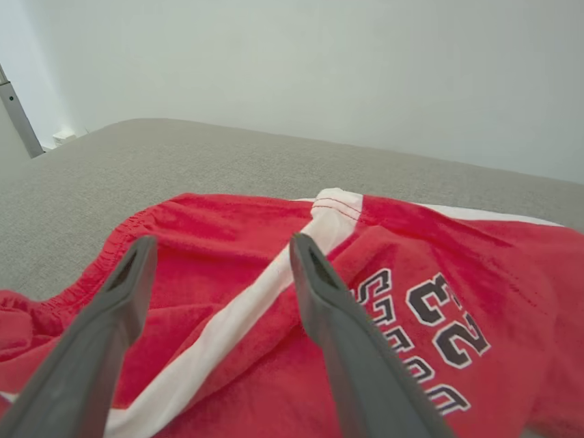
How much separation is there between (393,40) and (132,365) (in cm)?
51.1

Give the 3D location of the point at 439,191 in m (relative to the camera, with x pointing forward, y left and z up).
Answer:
(0.290, -0.116, 0.022)

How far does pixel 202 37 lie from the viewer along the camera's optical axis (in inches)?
24.50

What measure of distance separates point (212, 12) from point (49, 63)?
66.0 centimetres

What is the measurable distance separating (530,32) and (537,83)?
0.06 m

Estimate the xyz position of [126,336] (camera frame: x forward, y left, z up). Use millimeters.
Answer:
(78, 42, -30)

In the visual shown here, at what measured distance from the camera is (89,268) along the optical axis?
206 mm

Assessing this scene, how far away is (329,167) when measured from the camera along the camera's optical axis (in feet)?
1.10

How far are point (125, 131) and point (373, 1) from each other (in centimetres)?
40.5

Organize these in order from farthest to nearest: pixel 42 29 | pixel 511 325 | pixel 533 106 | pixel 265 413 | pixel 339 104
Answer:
pixel 42 29, pixel 339 104, pixel 533 106, pixel 511 325, pixel 265 413

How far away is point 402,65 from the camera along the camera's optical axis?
0.50 m

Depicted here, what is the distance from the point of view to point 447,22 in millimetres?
454

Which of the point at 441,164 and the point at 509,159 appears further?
the point at 509,159

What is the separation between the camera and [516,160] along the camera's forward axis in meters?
0.50

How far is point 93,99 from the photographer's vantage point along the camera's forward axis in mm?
879

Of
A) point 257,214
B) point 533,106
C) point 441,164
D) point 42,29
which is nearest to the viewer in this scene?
point 257,214

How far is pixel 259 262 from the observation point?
7.70 inches

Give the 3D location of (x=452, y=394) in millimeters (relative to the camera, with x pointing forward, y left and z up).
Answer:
(138, -63, -69)

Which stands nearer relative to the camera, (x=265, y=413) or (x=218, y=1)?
(x=265, y=413)

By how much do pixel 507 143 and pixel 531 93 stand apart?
66 millimetres

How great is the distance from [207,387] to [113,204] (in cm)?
24.0

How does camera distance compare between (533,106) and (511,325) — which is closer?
(511,325)

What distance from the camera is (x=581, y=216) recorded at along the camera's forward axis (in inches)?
10.13
